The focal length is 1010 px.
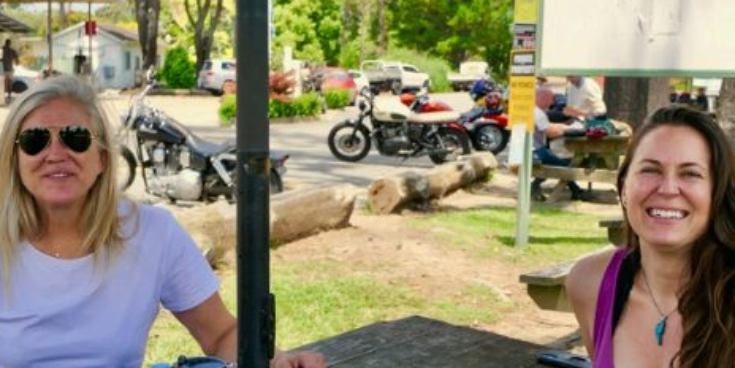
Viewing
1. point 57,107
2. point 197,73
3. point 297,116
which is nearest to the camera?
point 57,107

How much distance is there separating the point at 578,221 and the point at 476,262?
8.41 ft

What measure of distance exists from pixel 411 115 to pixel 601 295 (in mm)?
12860

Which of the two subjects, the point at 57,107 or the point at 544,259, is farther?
the point at 544,259

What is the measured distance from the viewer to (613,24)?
296 inches

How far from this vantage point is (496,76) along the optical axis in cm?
5938

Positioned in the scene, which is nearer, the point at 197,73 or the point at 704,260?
the point at 704,260

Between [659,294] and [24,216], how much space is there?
1526mm

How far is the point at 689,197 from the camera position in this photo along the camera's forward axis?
2.17 meters

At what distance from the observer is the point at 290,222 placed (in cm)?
814

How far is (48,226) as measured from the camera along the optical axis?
99.9 inches

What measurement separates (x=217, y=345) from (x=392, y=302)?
378cm

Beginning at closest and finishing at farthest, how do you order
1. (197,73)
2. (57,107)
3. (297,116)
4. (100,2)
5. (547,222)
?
(57,107) < (547,222) < (297,116) < (100,2) < (197,73)

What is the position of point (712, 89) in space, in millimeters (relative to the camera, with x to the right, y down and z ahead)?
(9070, -2479, 26913)

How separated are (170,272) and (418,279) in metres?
4.61

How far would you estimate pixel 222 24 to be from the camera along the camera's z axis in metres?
74.8

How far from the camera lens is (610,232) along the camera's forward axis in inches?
223

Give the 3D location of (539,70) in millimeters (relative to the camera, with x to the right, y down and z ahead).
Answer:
(1300, -857, 7698)

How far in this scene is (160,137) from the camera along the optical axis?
9.90 meters

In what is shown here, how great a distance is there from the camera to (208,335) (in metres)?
2.69

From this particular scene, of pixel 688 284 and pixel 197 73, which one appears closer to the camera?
pixel 688 284

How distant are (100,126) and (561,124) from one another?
1016 cm

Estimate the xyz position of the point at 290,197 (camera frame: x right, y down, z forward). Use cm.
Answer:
(-63, 11, 829)
